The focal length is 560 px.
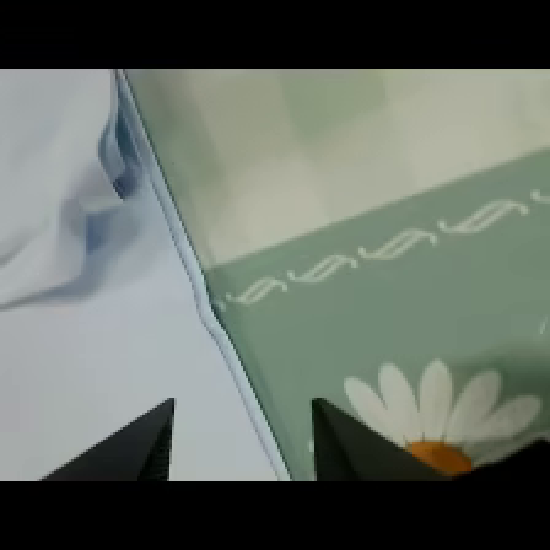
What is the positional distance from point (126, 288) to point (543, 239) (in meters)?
0.207

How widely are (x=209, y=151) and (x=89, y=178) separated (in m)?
0.075

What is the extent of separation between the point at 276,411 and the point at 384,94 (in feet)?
0.532

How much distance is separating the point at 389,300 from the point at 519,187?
0.226 ft

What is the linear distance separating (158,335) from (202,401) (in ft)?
0.147

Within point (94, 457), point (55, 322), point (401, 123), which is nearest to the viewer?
point (94, 457)

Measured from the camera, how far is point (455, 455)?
0.258 metres

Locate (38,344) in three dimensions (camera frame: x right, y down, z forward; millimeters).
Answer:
(-127, 25, 357)

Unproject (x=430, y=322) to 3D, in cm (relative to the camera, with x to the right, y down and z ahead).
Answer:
(8.5, 0.8, 24.8)

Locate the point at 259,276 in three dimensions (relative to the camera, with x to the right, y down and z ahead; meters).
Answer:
(0.010, -0.015, 0.278)

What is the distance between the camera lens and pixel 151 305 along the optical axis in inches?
12.33

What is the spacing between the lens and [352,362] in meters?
0.270

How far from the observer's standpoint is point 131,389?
33.5cm

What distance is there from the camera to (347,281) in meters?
0.259

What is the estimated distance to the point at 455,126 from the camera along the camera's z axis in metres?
0.222

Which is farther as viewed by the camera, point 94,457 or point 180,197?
point 180,197

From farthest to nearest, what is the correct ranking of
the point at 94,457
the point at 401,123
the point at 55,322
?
the point at 55,322
the point at 401,123
the point at 94,457

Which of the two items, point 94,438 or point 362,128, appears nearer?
point 362,128

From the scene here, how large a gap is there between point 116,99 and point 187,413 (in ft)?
0.569

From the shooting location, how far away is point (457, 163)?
0.740 ft

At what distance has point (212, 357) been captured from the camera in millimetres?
305

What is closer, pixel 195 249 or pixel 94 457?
pixel 94 457

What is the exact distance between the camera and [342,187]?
0.815 feet
